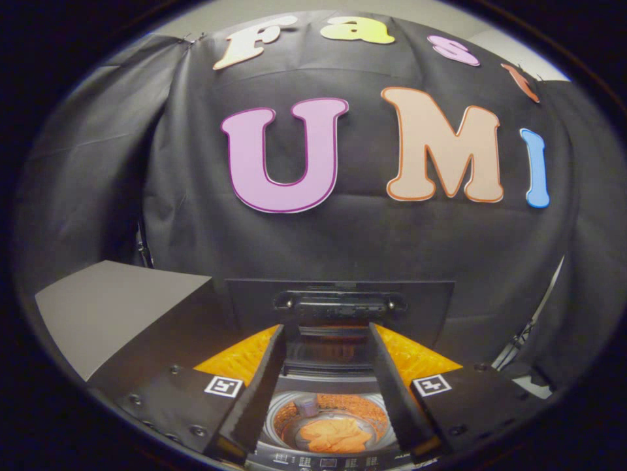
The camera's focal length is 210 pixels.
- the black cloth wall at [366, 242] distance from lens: 45.6 centimeters
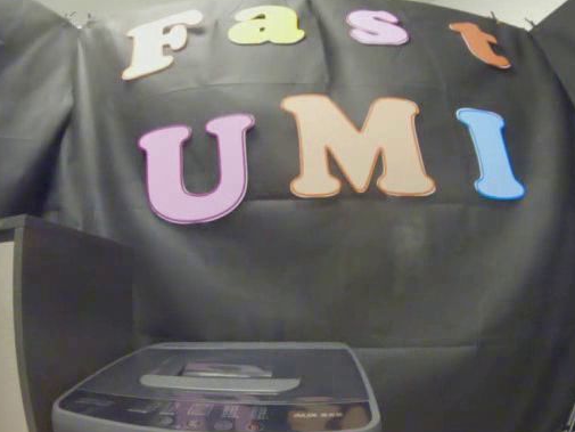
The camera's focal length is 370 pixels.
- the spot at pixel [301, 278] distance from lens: 80.1 centimeters
